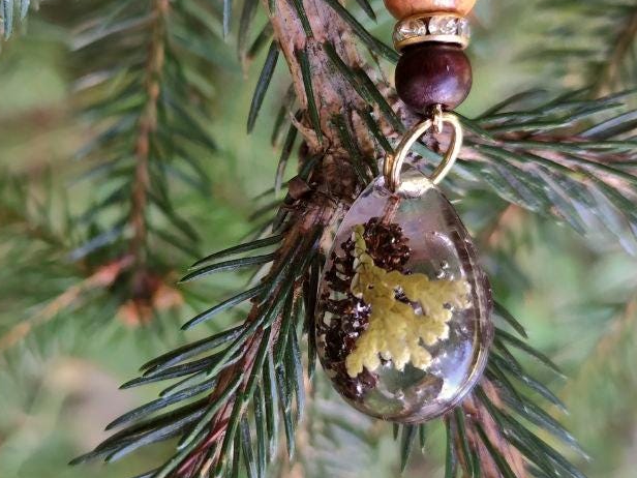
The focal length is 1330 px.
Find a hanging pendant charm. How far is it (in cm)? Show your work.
Pixel: (403, 294)
Edge pixels: (398, 421), (417, 124)
Apparent size = √((417 - 398)² + (421 - 124)²) = 298 px
Actual size ≈ 2.4 cm
Depth = focal length × actual size / apparent size = 1330 × 2.4 / 298 = 10.7 cm
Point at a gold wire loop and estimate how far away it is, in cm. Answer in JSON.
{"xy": [406, 147], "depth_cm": 10.9}
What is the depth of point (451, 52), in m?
0.113
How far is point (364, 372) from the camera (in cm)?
10.7
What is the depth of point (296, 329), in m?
0.110
